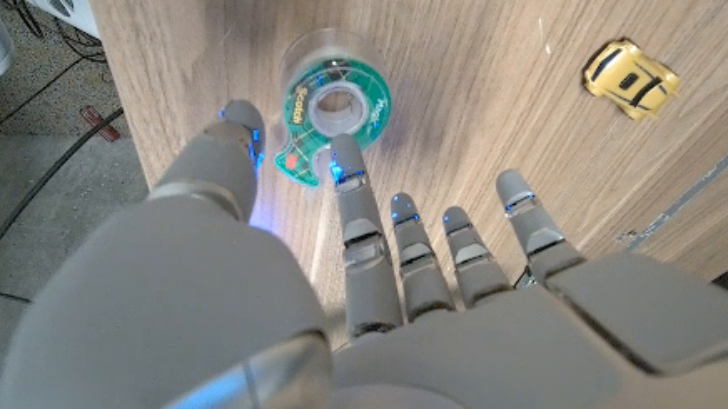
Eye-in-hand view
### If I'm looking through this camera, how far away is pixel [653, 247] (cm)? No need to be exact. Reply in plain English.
Seen from the camera, pixel [653, 247] lies at a depth of 42 cm.

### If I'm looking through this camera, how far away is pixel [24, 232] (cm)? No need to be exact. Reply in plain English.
The distance from the camera to pixel [24, 232] is 99 cm.

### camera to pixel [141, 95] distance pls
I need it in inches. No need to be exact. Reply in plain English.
The distance from the camera to pixel [141, 95] is 7 in.

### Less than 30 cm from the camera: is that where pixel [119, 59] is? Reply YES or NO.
YES

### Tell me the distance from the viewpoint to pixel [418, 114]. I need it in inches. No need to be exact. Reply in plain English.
In camera coordinates, pixel [418, 114] has a depth of 9 in.

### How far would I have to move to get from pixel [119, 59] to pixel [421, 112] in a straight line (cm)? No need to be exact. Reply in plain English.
Pixel [421, 112] lies at a distance from pixel [119, 59] of about 15 cm.

